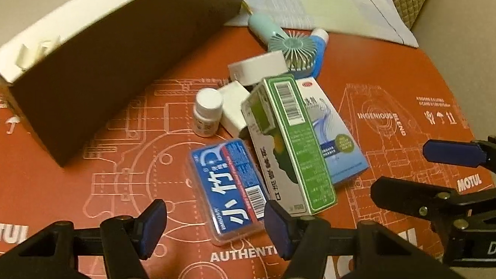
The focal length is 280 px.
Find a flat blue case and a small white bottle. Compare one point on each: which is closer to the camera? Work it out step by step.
Flat blue case: at (228, 190), depth ≈ 22.1 cm
Small white bottle: at (208, 111), depth ≈ 24.7 cm
Comparison: 22.1 < 24.7
Answer: flat blue case
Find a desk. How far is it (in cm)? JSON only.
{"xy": [133, 184], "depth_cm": 24.4}
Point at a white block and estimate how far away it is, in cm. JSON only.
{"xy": [236, 109], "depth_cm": 27.3}
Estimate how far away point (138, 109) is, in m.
0.289
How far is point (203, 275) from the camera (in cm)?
21.0
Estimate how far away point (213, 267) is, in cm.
21.5
